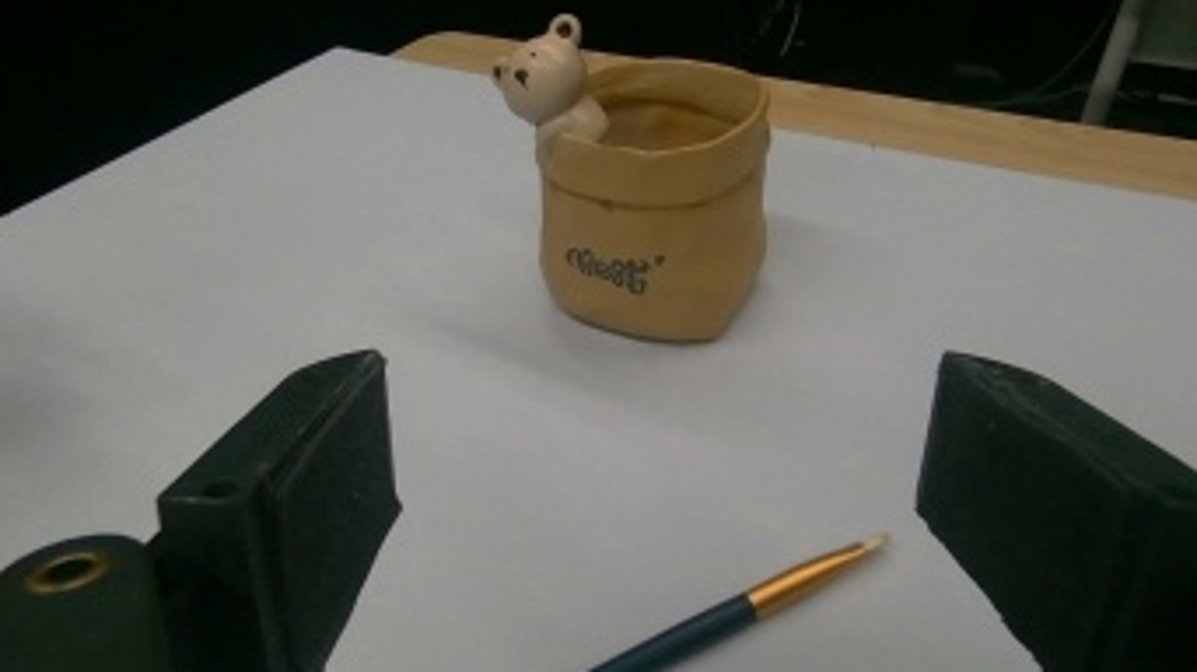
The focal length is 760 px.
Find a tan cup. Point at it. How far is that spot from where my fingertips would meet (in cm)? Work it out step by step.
Where the fingertips would meet: pixel (657, 425), depth ≈ 11.2 cm
Tan cup: pixel (652, 194), depth ≈ 23.2 cm
Forward = object depth - fingertip depth = 23.2 - 11.2 = 12.0 cm
Right of the fingertips ≈ 0.8 cm
Down from the fingertips ≈ -6.4 cm
Total distance = sqrt(forward^2 + right^2 + down^2) = sqrt(12.0^2 + 0.8^2 + (-6.4)^2) = 13.6 cm
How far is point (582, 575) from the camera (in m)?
0.211
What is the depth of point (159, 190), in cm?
41.7
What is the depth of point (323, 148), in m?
0.434
